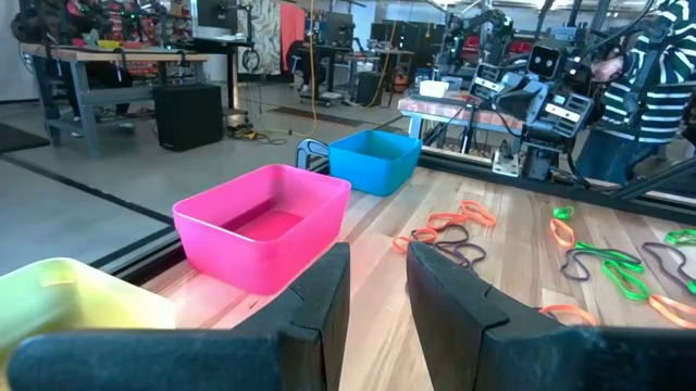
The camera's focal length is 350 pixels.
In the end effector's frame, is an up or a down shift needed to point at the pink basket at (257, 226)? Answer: down
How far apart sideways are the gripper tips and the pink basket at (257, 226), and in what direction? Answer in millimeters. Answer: left: 132
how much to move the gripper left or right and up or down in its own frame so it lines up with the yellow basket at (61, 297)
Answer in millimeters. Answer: left: 219, down: 97
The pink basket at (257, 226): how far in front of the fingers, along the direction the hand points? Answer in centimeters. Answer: 31.9
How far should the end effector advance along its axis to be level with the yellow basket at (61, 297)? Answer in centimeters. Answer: 11.4
